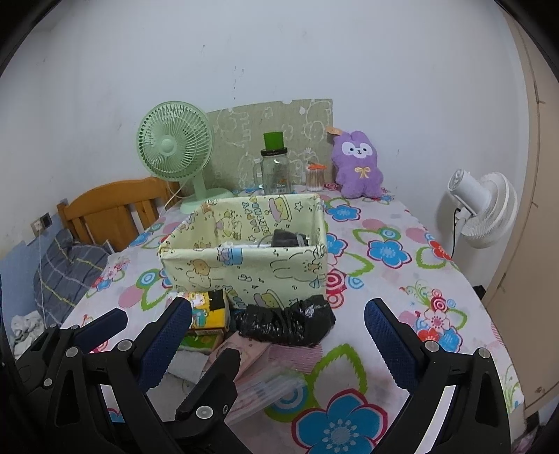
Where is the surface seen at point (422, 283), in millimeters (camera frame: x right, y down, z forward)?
(214, 65, 263)

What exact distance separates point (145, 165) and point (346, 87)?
2.084 feet

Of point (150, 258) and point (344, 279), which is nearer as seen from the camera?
point (344, 279)

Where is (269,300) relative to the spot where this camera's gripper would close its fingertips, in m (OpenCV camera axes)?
(-0.011, 0.036, 0.116)

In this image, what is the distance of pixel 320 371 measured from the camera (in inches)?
7.30

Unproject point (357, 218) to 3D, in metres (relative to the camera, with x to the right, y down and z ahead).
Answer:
(0.178, -0.047, 0.457)

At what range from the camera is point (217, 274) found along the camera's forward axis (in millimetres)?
232

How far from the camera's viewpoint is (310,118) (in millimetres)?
591

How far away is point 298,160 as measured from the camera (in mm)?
667

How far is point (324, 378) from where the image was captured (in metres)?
0.178

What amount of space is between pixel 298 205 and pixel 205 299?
19.7 cm

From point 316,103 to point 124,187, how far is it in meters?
0.794

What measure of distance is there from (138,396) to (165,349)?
0.112 feet

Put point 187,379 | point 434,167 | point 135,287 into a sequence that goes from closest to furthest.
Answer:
point 187,379, point 135,287, point 434,167

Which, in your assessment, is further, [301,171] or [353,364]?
[301,171]

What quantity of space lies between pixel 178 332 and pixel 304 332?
14.3 cm

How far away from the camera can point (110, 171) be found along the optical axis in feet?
2.308

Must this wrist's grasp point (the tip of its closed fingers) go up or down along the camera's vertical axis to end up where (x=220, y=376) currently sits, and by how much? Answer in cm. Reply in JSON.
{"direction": "down", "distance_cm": 2.6}

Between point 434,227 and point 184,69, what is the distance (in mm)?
1128

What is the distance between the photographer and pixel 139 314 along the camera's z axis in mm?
268

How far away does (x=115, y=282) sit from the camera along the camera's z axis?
34.1 centimetres

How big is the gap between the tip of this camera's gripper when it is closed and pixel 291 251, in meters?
0.080

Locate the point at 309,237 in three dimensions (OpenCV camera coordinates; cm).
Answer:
(5.3, -0.3, 35.7)

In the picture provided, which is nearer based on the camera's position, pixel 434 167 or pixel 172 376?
pixel 172 376

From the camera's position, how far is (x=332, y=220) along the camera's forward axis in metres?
0.456

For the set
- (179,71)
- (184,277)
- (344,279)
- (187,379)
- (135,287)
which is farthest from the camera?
(179,71)

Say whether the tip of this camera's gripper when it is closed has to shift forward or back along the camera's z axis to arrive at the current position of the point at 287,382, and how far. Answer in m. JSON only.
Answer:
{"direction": "forward", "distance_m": 0.034}
